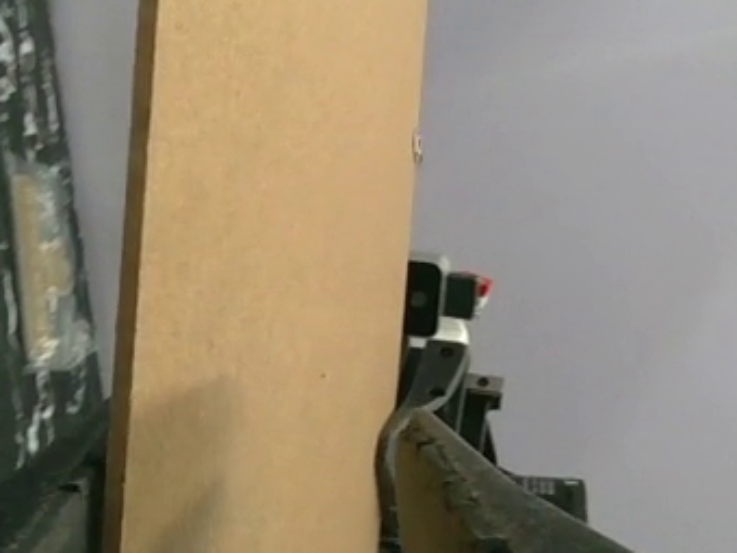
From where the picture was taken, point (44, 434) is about 70.8 cm away.
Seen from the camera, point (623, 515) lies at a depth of 80.4 cm.
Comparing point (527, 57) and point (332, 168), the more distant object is point (527, 57).
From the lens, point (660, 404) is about 80.5 cm away.
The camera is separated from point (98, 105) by 90.9 cm.
